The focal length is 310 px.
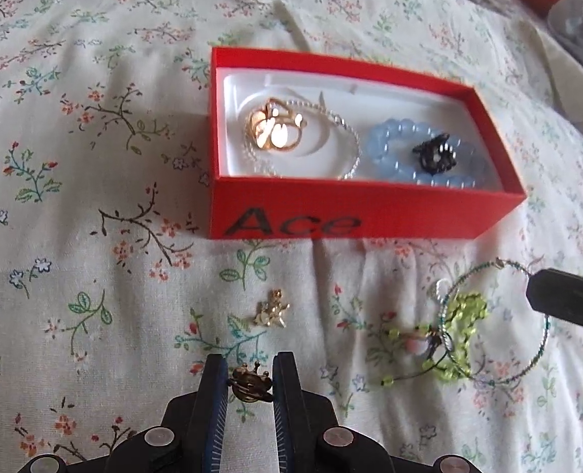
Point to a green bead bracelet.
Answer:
(462, 326)

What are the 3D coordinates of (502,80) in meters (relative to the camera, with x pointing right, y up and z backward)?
(0.299, 0.221, -0.429)

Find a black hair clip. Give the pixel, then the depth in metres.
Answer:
(433, 156), 0.198 metres

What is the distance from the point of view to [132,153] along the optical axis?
7.90 inches

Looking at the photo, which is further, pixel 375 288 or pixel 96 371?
pixel 375 288

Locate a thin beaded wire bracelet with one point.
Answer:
[496,321]

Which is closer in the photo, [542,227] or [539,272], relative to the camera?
[539,272]

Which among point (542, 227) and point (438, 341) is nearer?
point (438, 341)

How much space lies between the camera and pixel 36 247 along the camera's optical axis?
0.159 m

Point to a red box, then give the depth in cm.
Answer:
(355,220), 19.6 cm

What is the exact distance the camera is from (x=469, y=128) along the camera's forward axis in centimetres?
22.7

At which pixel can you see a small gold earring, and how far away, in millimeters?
(250,383), 119 millimeters

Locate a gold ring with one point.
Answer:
(274, 130)

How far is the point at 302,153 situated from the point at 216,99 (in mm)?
54

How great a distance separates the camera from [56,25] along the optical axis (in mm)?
255

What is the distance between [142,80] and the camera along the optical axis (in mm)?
229

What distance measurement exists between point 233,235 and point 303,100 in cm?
9.1

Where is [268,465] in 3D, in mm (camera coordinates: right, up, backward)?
(-9, -104, -146)

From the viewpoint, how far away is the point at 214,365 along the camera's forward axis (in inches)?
4.37

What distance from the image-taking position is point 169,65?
0.800 ft

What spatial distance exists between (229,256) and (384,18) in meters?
0.375

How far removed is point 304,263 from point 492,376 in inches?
5.38

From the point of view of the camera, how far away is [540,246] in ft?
0.870
